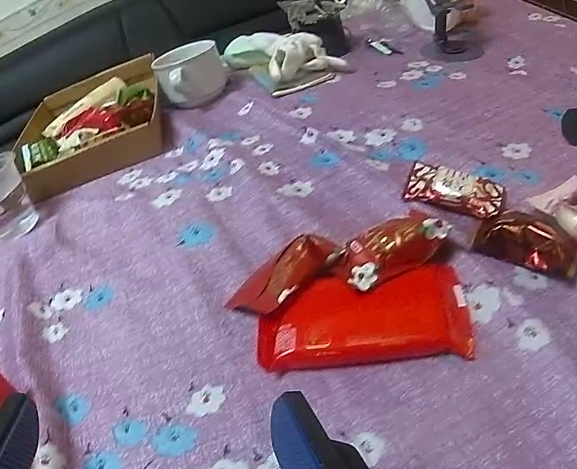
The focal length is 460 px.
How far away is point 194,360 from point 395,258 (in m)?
0.123

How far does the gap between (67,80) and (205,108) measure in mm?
1048

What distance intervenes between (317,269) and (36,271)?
23.9 centimetres

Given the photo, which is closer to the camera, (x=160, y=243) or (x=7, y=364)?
(x=7, y=364)

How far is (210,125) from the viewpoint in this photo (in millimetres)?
482

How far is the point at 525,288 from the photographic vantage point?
23.3cm

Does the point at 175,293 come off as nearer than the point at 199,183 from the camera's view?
Yes

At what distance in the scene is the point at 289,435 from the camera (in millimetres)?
99

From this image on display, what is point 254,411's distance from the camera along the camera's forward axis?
0.689 feet

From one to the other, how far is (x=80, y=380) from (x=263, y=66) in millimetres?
454

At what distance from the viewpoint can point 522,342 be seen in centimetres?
20.7

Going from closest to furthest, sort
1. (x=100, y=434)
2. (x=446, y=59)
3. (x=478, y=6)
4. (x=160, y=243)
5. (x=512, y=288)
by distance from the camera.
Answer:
(x=100, y=434) → (x=512, y=288) → (x=160, y=243) → (x=446, y=59) → (x=478, y=6)

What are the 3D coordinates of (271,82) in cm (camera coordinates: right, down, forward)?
(-1.2, -17.9, 52.3)

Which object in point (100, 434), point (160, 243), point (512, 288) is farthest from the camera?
point (160, 243)

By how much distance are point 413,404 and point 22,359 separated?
231 millimetres

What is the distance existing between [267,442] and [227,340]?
0.071 meters

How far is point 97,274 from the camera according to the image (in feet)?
1.051

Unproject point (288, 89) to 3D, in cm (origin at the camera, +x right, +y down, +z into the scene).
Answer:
(0.7, -16.3, 50.5)

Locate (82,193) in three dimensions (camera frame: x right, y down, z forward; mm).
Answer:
(-212, -46, 442)

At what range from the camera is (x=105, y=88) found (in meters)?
0.619

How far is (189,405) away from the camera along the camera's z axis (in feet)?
0.717

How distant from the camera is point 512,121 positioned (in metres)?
0.366
